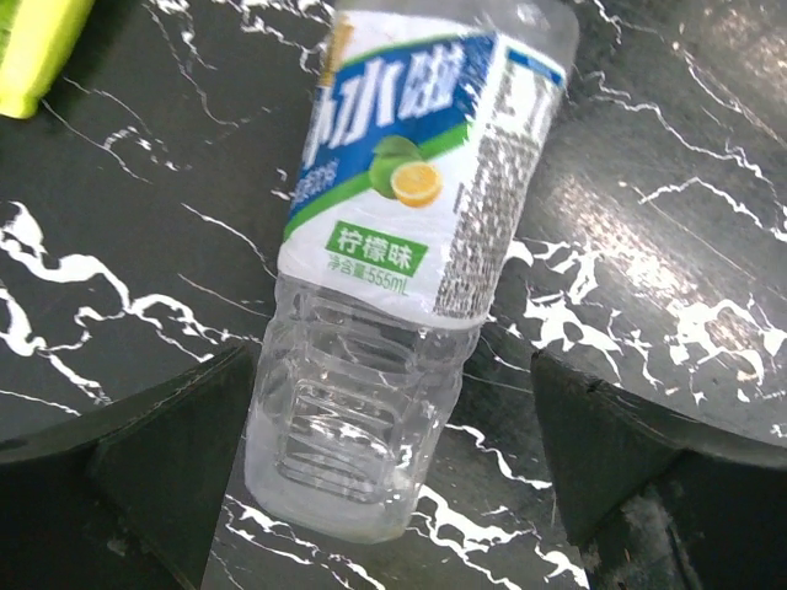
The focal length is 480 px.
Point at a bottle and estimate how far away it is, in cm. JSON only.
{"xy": [435, 103], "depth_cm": 11.2}
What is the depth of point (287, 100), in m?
0.18
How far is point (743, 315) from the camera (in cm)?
18.0
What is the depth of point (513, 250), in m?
0.18
